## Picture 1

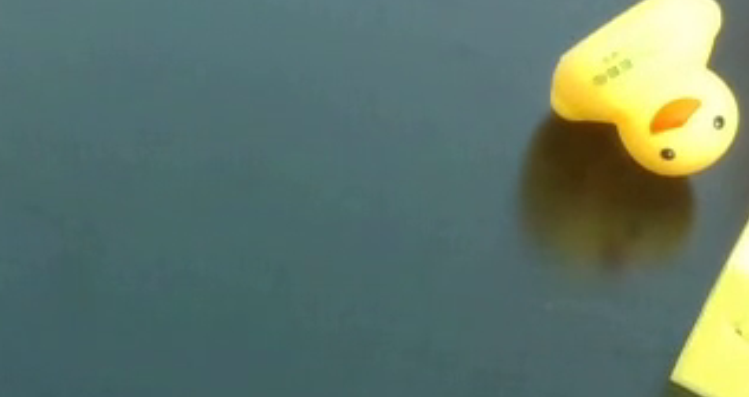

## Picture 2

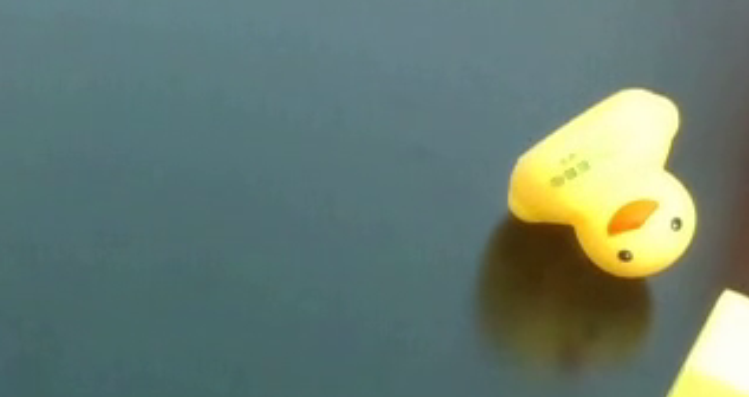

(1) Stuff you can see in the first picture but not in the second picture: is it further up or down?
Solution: down
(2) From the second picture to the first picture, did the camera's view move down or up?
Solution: down
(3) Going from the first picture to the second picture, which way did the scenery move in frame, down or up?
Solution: down
